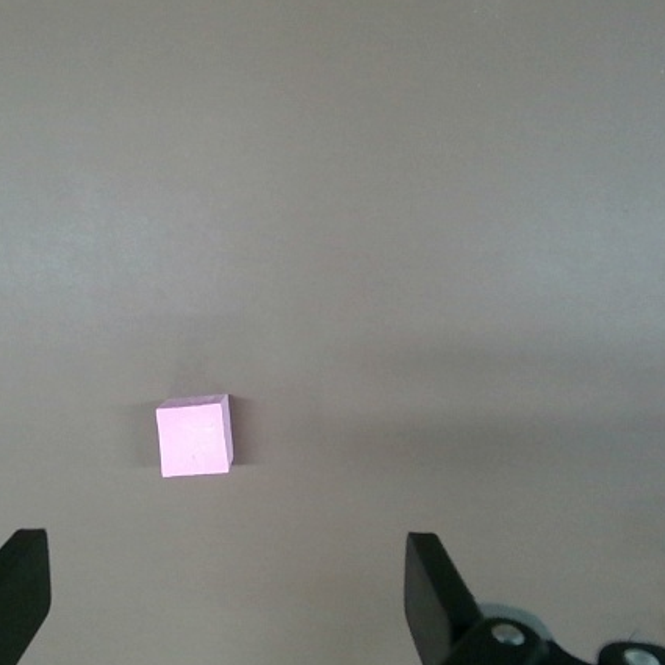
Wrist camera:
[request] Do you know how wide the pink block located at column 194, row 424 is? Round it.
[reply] 0.06 m
